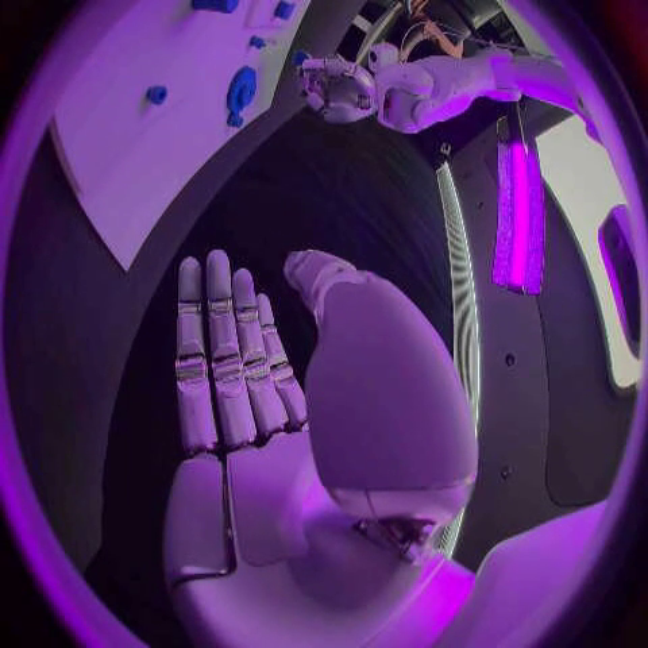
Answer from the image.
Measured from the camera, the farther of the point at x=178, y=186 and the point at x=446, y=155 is the point at x=446, y=155.
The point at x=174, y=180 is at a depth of 6.6 inches.
